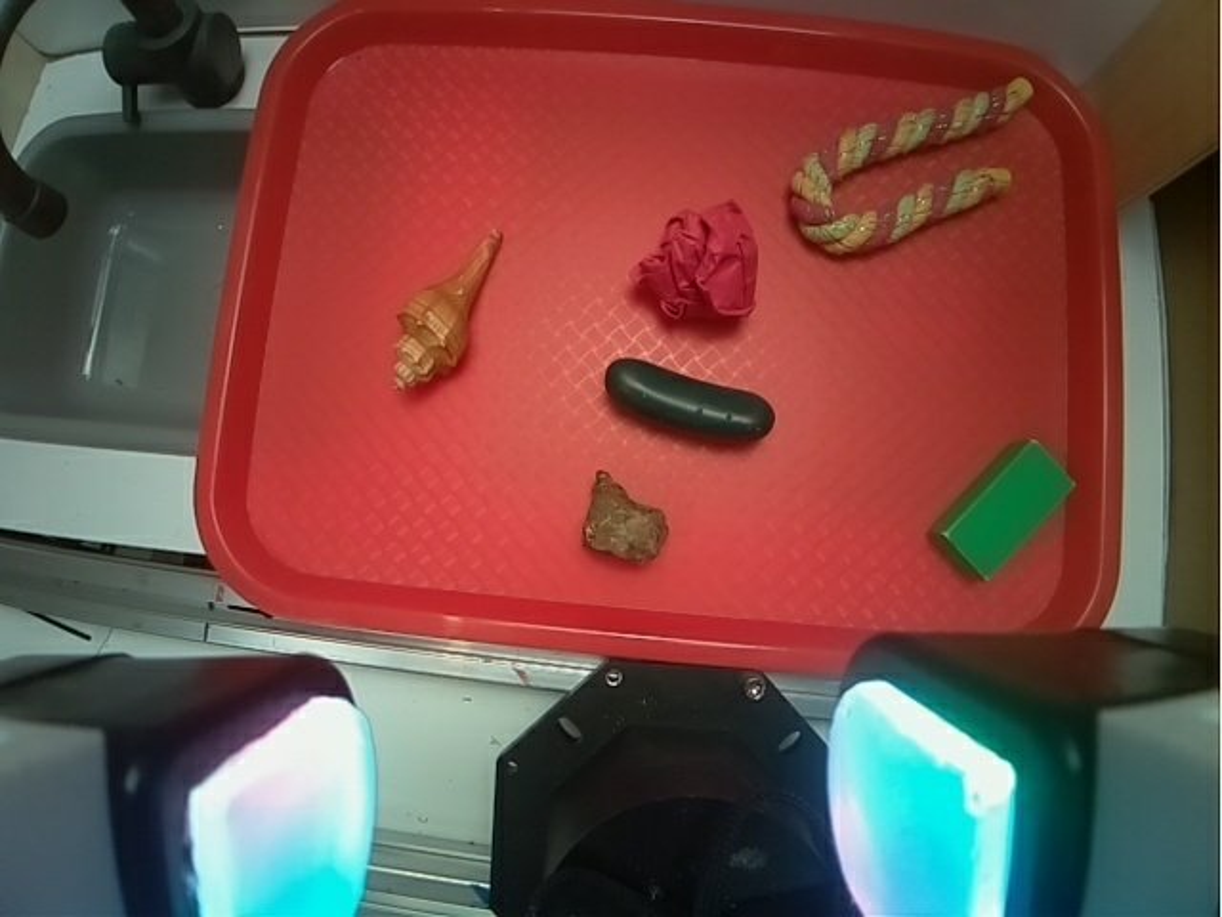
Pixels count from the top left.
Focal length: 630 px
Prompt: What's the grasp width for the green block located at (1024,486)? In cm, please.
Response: 3.4

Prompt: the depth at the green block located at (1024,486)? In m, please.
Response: 0.269

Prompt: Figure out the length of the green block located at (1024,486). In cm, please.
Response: 6.4

